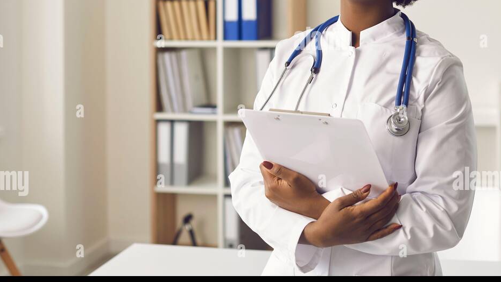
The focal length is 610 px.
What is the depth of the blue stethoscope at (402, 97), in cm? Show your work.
Endpoints: (261, 104), (408, 104)
Physical span ≈ 25.2 cm
Span in the image = 408 - 261 = 147 px
Distance = focal length × physical span / span in the image = 610 × 25.2 / 147 = 104.6 cm
